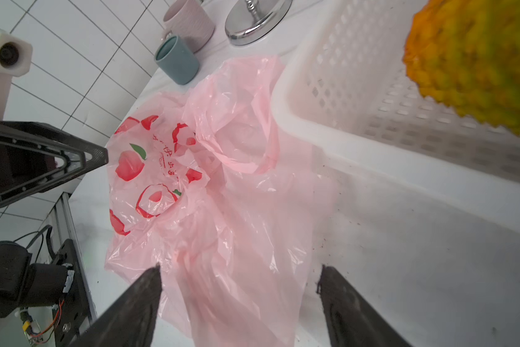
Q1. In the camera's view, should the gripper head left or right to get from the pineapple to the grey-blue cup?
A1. left

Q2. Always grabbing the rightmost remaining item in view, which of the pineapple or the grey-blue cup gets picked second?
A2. the grey-blue cup

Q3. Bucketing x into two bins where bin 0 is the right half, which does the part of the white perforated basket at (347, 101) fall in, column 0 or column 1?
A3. column 0

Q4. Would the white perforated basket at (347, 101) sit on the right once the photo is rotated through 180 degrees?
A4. no

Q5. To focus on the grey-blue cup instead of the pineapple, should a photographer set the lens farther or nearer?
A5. farther

